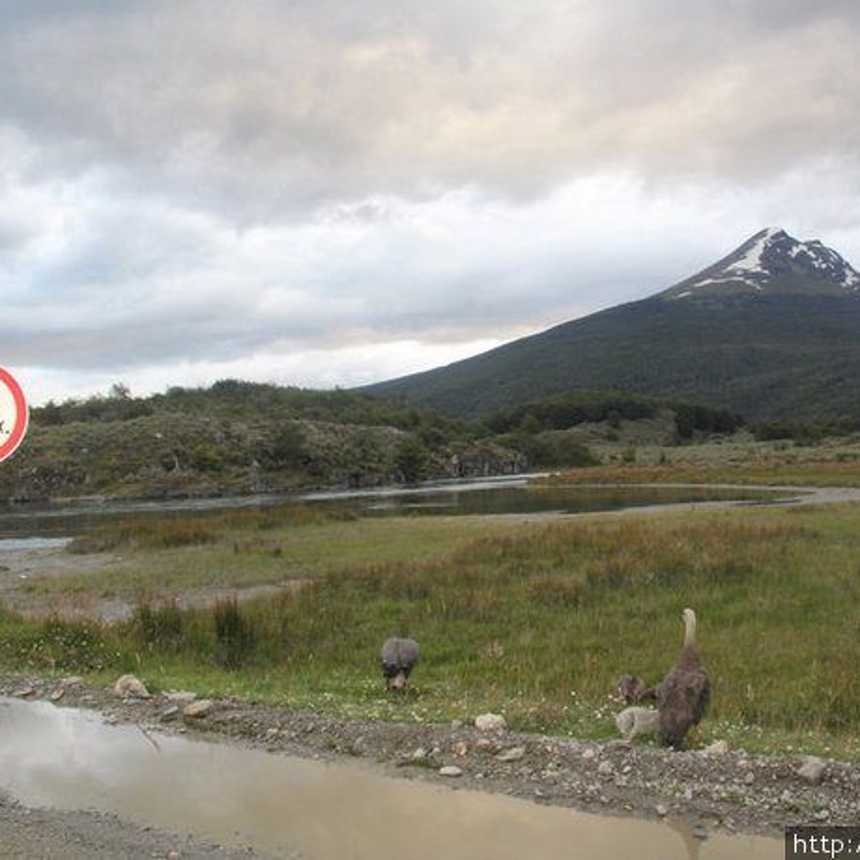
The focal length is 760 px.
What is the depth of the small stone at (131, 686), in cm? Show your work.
Edges: (112, 691), (150, 693)
Physical span ≈ 36.2 cm
Span in the image = √((150 - 112)² + (693 - 691)²) = 38 px
Distance = focal length × physical span / span in the image = 760 × 36.2 / 38 = 724.0 cm
